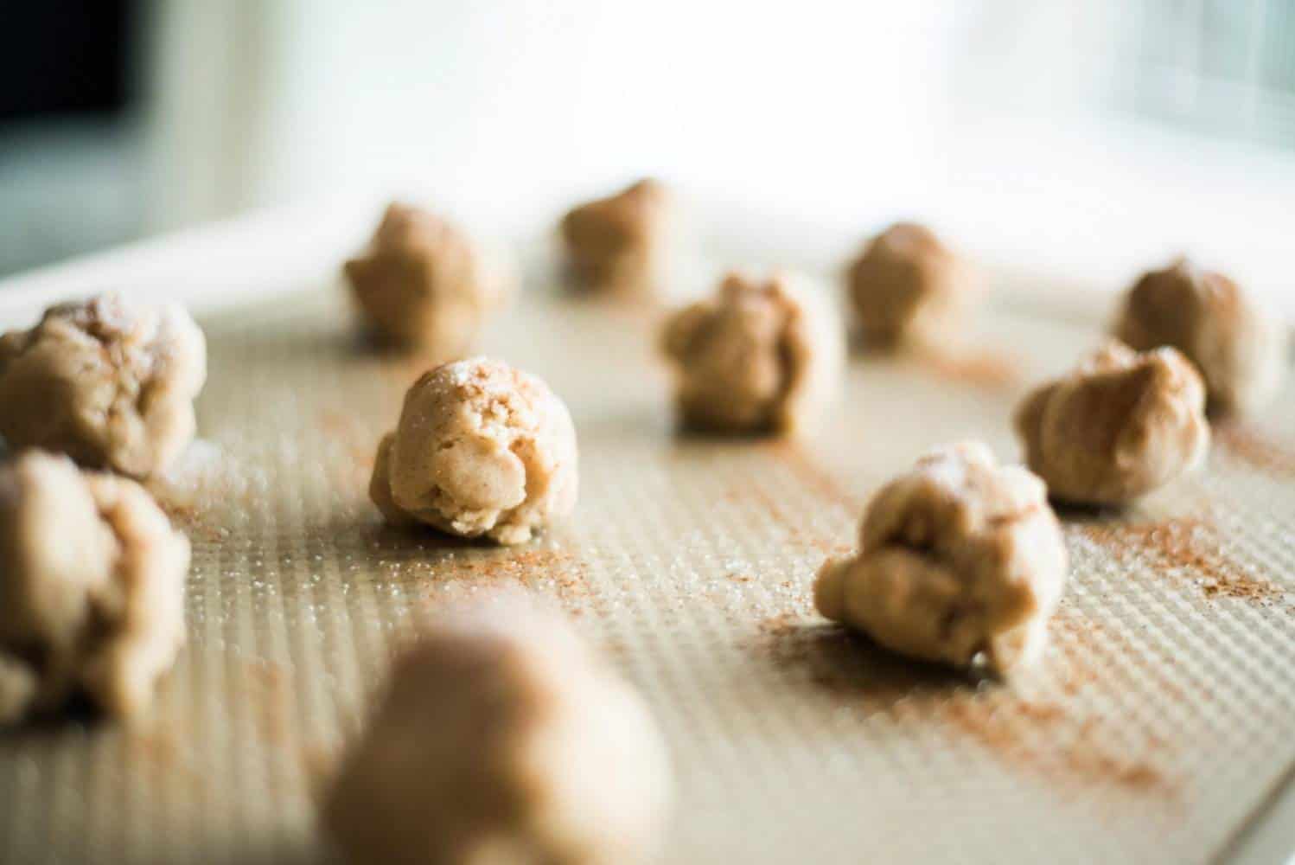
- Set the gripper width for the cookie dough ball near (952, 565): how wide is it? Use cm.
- 3.7 cm
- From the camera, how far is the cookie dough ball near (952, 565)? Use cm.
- 32.4 cm
